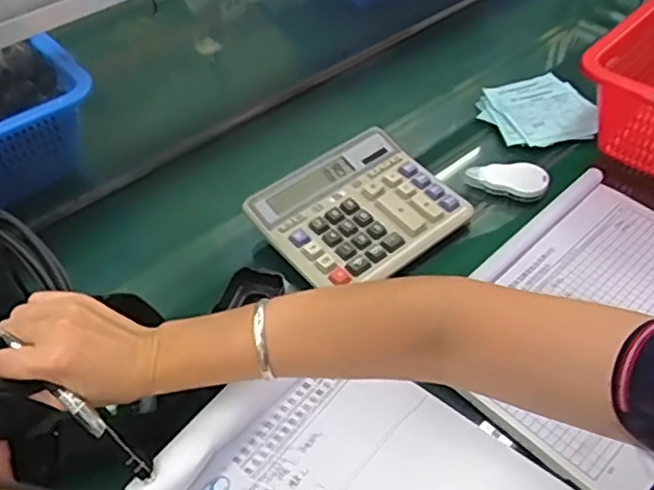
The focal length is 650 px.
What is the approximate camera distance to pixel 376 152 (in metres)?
0.709

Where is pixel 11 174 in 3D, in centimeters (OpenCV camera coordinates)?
(-32.0, -7.2, 66.1)

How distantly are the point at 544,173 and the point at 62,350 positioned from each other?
519mm

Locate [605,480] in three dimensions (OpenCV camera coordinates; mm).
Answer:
(202, 172, 474)

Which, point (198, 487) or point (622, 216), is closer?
point (198, 487)

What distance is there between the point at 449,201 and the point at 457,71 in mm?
726

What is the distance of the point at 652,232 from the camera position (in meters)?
0.653

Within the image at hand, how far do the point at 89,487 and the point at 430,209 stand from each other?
1.302ft

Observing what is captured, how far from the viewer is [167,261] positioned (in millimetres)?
1029

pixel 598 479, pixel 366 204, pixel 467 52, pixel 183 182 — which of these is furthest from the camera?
pixel 467 52

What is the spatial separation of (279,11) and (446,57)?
13.40 inches

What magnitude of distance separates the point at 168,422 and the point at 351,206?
26.8 cm

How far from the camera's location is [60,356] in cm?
42.9

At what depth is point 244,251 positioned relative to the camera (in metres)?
1.037

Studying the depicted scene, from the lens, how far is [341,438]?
0.512 meters

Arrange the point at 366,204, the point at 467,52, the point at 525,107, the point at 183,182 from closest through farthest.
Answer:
1. the point at 366,204
2. the point at 525,107
3. the point at 183,182
4. the point at 467,52

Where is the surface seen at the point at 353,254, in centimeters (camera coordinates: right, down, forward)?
(2.5, 0.9, 62.0)

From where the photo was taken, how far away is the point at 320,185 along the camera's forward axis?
0.676 metres

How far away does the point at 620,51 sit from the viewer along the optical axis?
0.791 metres

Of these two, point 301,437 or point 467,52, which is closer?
point 301,437

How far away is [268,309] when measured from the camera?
0.454 m

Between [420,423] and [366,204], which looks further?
[366,204]

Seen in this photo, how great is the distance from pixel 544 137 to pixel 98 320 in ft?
1.784
